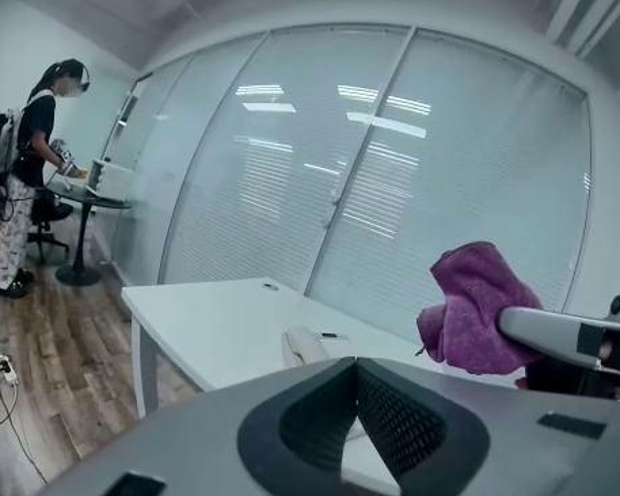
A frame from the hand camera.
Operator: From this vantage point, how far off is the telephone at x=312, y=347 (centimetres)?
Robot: ~32.6 cm
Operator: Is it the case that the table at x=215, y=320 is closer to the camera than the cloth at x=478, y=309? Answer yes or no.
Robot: no
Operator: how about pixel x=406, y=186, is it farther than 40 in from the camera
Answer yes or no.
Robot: no
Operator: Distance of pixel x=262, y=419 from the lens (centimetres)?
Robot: ~6.5 cm
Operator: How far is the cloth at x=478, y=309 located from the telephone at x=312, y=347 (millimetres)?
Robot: ~270 mm
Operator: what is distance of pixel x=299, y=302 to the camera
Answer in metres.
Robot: ~0.784 m
